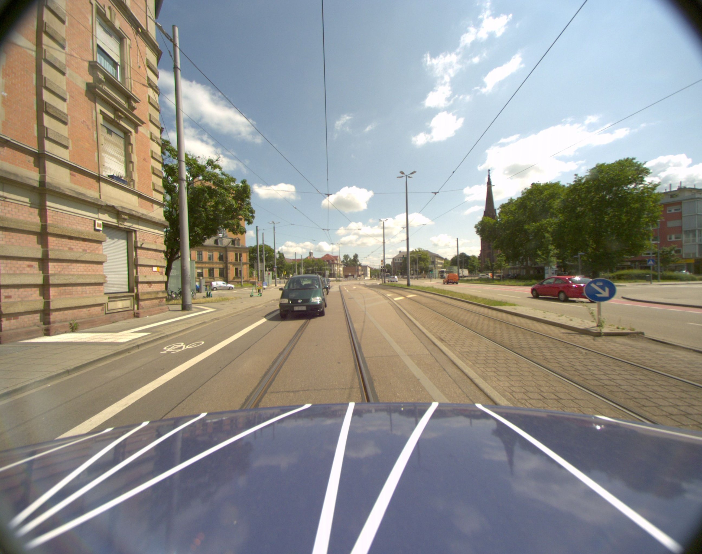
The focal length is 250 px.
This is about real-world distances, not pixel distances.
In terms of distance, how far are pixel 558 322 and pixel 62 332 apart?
14024mm

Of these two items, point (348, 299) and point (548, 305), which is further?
point (348, 299)

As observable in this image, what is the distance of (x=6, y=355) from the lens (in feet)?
17.6

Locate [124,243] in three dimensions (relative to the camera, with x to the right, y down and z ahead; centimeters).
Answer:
(-857, -134, 926)

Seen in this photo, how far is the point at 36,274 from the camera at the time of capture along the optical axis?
21.2 feet

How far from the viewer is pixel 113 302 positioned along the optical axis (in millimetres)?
8613

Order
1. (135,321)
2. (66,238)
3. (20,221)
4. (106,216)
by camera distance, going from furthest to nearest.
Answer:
(135,321) > (106,216) > (66,238) > (20,221)

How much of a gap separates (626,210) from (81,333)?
5755cm

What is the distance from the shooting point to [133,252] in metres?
9.42

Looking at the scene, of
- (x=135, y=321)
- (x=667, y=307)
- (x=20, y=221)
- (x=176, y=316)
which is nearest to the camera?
(x=20, y=221)

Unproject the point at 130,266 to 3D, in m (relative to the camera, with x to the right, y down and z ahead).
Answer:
(-8.41, -0.52, 9.35)

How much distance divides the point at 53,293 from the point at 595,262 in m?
53.4

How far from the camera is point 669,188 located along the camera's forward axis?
2010 inches

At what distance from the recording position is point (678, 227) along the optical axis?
4971cm

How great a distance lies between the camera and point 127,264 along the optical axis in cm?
934

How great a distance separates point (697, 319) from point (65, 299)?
19732 mm

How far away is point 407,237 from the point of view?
3086 cm

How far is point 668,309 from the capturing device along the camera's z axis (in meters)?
10.5

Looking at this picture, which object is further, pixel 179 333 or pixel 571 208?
pixel 571 208

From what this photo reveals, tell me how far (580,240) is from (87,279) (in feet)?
172

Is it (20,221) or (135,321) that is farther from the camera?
(135,321)

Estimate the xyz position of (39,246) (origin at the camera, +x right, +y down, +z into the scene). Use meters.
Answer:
(-8.25, -0.87, 6.51)

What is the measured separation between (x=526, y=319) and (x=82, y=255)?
1412 centimetres
